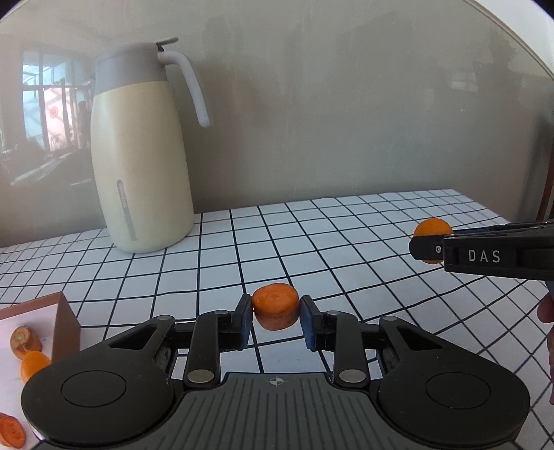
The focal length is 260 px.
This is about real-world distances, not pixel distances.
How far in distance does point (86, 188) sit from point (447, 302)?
0.56 metres

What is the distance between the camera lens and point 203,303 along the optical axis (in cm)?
23.6

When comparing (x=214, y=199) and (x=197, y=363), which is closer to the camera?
(x=197, y=363)

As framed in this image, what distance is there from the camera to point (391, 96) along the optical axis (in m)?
0.41

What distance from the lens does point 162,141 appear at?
27.3cm

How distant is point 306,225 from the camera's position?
1.214ft

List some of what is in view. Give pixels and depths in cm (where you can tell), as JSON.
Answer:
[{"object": "checked tablecloth", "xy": [346, 249], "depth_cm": 31.2}, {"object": "short orange carrot chunk", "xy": [275, 306], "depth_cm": 13.1}, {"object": "brown-rimmed tray", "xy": [64, 323], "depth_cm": 15.5}, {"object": "carrot slice", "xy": [12, 430]}]

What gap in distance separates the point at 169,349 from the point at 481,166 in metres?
0.80

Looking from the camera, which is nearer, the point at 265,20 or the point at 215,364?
the point at 215,364

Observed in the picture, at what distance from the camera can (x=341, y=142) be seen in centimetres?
44.0

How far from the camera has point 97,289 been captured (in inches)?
9.66

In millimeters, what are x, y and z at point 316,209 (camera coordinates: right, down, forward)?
(64, -47, 415)

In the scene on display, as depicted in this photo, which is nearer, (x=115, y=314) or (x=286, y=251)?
(x=115, y=314)

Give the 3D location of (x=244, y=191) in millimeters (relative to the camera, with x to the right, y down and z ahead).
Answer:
(-58, -84, 448)

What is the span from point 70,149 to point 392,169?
629 mm

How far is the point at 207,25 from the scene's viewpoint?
0.980ft

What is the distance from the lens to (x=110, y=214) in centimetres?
28.2

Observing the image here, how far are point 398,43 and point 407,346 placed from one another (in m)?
0.55
